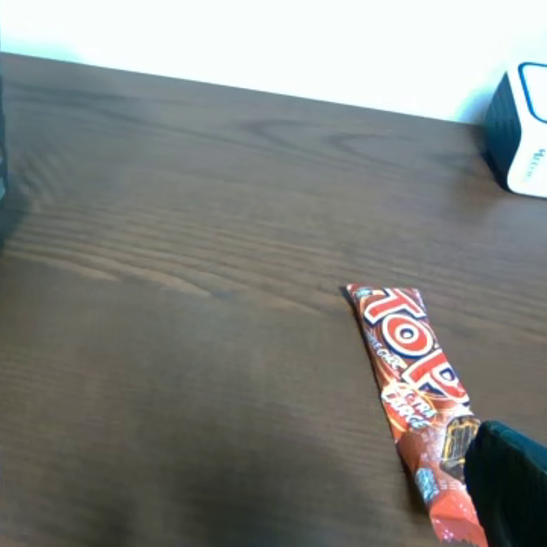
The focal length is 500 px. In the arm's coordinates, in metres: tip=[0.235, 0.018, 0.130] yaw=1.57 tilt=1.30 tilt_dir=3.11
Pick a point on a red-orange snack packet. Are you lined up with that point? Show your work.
Red-orange snack packet: pixel (433, 424)
Where the gripper would land, going straight down: below the image
Error right in the image ≈ 0.118 m
Error up in the image ≈ 0.084 m
Image right, in the arm's axes = (cos(yaw), sin(yaw)) = (cos(1.57), sin(1.57)) = (0.001, 1.000)
Image up, in the arm's axes = (-sin(yaw), cos(yaw)) = (-1.000, 0.001)
Move = error right · image right + error up · image up = 0.118 · (0.001, 1.000) + 0.084 · (-1.000, 0.001) = (-0.084, 0.118) m
New position = tip + move = (0.235, 0.018) + (-0.084, 0.118) = (0.151, 0.136) m
Distance to move = √((-0.084)² + 0.118²) = 0.145 m
Lined up (within 0.02 m)? 0.145 ≥ 0.02, so no
